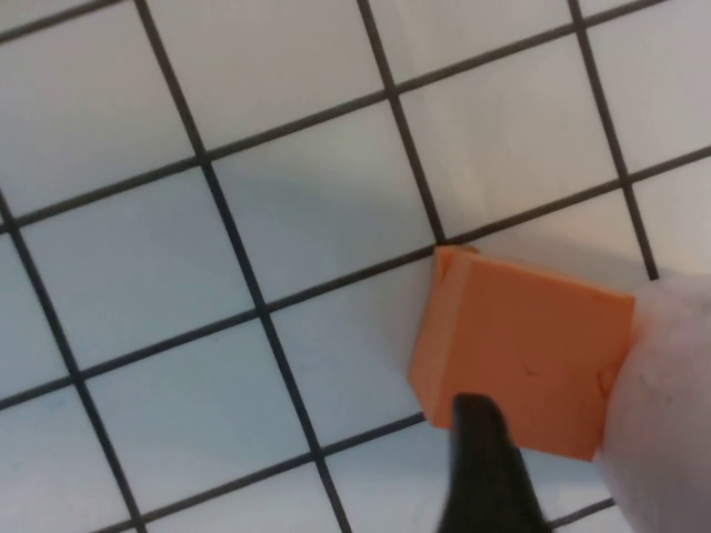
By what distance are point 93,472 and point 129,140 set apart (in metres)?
0.085

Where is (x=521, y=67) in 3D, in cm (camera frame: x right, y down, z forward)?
(4.2, -5.3, 17.6)

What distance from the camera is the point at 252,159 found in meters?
0.173

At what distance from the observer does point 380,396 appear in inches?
7.03

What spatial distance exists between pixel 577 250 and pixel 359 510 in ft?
0.300

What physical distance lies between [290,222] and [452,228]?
4.3 centimetres

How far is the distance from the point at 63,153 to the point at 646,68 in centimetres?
15.0

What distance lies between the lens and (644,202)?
18.3 centimetres

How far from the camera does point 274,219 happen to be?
17.3 cm

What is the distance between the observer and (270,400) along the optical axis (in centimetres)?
17.6

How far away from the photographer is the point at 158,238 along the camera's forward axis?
0.171m

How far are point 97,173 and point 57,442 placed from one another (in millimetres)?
69

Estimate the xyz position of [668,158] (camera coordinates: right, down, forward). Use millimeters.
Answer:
(82, -30, 180)

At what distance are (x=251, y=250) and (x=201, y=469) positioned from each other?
58 mm

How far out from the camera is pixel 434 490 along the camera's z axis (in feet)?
0.614

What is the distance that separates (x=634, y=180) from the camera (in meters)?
0.182

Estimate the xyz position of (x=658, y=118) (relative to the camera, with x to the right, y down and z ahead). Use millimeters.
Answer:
(78, -40, 177)

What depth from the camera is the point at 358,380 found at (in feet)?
0.583
